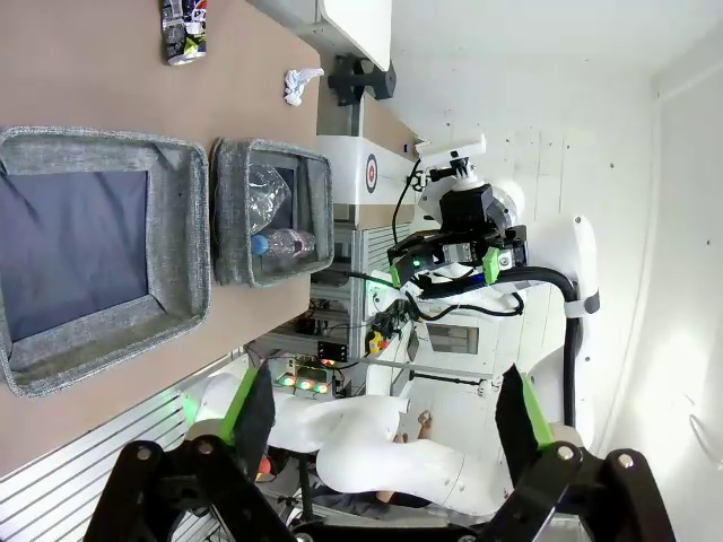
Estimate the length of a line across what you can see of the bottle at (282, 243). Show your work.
Real size ≈ 5.0 cm
Endpoints: (282, 229), (282, 258)
Size in pixels = 258 − 229 = 29 px
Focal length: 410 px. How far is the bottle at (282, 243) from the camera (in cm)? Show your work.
Depth = focal length × real size ÷ size in pixels = 410 × 5.0 ÷ 29 = 70.7 cm
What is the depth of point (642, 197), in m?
2.783
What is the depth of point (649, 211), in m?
2.776
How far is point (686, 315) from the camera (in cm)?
206.6
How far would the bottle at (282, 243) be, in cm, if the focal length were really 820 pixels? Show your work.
Depth = focal length × real size ÷ size in pixels = 820 × 5.0 ÷ 29 = 141.4 cm
